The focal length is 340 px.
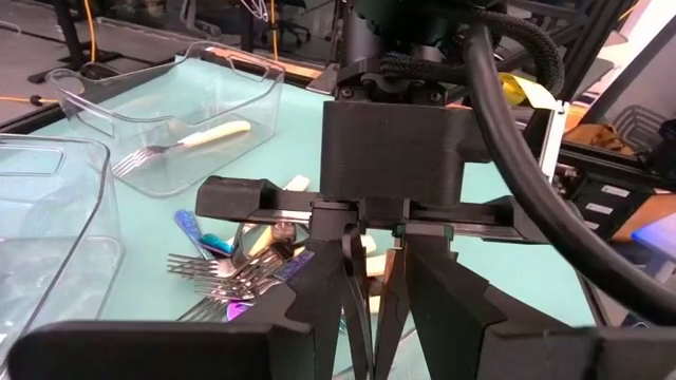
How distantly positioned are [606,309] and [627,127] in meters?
1.01

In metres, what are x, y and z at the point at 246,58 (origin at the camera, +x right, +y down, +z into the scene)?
(-0.215, -0.307, 0.775)

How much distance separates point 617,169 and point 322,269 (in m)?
0.76

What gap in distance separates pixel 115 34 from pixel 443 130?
13.467ft

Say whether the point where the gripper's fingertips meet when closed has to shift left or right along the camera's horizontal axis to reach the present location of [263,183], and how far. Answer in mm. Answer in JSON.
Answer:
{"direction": "left", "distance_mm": 47}

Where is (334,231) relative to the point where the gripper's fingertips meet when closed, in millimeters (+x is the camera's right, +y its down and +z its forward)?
(-13, -1, 51)

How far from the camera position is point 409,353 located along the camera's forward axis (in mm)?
304

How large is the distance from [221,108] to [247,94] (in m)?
0.07

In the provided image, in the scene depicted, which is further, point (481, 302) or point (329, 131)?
point (329, 131)

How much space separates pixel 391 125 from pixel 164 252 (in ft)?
1.06

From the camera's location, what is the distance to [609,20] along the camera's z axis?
1.665ft

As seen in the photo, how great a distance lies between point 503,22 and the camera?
115 millimetres

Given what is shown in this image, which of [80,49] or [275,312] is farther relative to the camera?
[80,49]

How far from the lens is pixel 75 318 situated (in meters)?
0.28

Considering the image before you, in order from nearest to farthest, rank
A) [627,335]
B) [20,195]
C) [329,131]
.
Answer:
[627,335], [329,131], [20,195]

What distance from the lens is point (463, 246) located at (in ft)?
1.38

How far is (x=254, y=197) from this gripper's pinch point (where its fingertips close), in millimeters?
74

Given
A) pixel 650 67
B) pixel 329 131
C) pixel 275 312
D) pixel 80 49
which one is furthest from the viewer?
pixel 80 49

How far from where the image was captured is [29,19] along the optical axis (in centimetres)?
311.1

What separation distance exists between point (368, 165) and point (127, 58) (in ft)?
11.38

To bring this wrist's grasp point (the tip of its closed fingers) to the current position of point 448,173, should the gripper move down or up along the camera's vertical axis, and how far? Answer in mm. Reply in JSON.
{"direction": "up", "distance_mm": 25}

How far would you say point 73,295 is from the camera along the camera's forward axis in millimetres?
297

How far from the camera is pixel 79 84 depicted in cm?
52.0

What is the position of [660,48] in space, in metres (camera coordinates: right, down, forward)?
(0.985, -0.449, 1.046)

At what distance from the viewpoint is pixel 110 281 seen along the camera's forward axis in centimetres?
31.3

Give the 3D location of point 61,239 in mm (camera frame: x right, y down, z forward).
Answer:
(-281, 46, 340)

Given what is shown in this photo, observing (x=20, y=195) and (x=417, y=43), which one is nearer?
(x=417, y=43)
